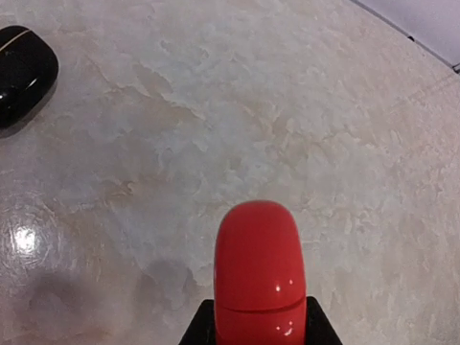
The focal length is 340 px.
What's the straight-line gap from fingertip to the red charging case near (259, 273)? Approximately 41 mm
